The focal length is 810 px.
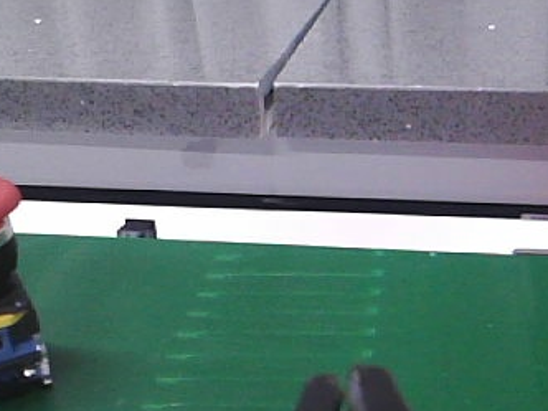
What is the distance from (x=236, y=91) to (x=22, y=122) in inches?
6.14

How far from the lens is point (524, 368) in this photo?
0.967ft

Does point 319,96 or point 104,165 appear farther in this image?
point 104,165

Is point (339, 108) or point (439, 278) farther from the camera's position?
point (339, 108)

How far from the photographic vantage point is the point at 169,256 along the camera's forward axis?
1.265 feet

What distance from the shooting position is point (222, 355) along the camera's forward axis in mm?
314

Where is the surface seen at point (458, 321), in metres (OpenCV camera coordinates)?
(0.074, 0.047, 0.324)

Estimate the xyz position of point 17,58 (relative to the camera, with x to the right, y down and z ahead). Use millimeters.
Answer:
(-185, -107, 613)

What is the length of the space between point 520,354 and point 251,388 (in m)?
0.102

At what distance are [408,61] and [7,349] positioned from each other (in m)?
0.368

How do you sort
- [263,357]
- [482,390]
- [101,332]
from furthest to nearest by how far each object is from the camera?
[101,332] > [263,357] > [482,390]

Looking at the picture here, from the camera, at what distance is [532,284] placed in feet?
1.133

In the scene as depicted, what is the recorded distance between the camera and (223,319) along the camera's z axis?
0.336 m

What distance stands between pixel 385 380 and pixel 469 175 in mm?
455

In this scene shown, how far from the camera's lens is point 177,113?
55.2cm

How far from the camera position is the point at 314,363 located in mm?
306

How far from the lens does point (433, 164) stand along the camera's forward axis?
54.9 cm

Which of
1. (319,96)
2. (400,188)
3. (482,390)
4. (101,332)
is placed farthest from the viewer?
(400,188)

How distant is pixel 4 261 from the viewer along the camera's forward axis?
28.4 centimetres

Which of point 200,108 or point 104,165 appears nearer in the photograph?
point 200,108

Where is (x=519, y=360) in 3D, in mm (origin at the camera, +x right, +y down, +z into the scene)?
(92, 58, 300)

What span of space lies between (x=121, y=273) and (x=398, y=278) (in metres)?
0.125

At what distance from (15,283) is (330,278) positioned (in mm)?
133
